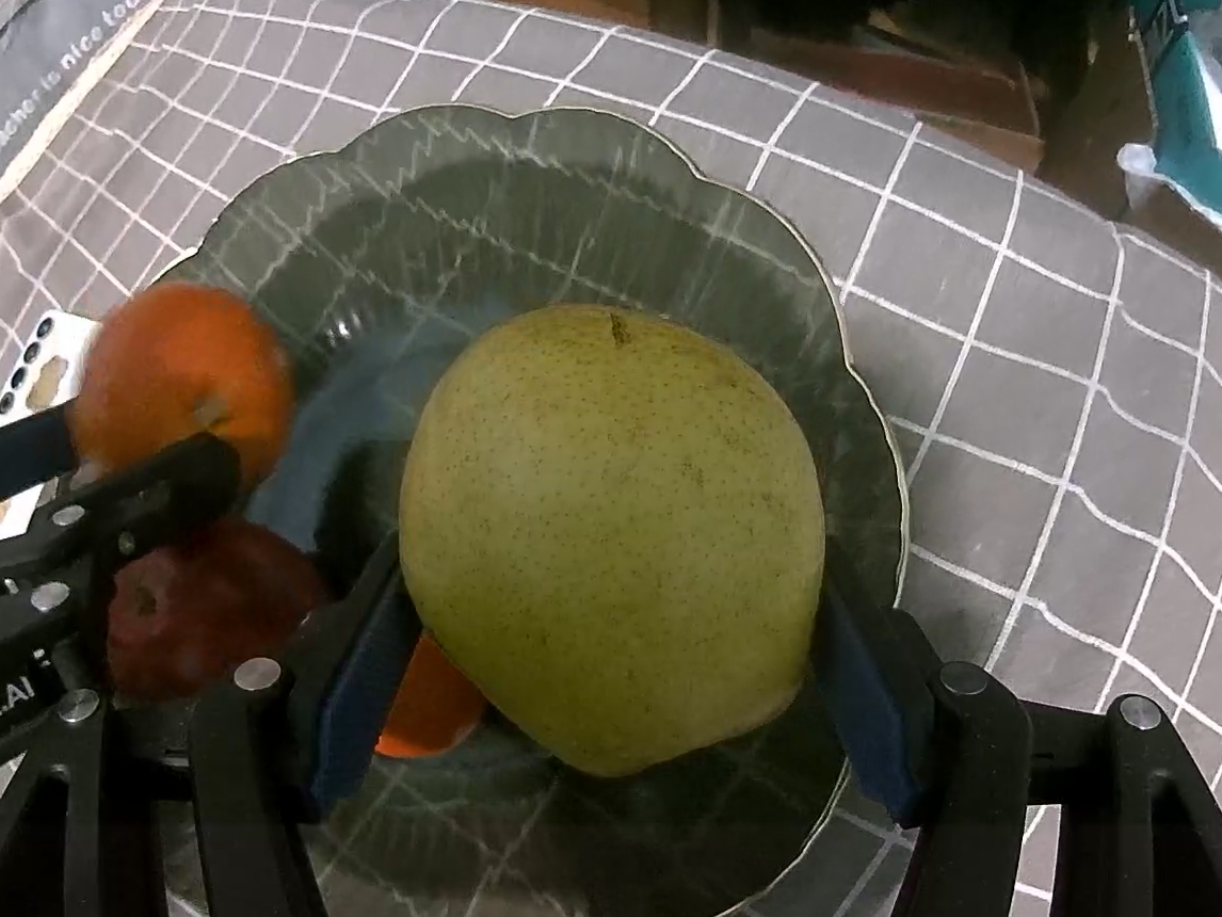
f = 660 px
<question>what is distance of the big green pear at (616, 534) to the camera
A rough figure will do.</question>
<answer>8 centimeters</answer>
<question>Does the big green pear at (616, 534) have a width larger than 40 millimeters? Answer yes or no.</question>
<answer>Yes</answer>
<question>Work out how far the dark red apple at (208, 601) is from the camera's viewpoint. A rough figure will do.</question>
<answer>13 centimeters</answer>
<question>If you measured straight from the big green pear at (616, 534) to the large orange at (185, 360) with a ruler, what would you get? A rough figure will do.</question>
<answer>12 centimeters</answer>
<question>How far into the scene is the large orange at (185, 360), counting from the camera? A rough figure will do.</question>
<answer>14 centimeters</answer>
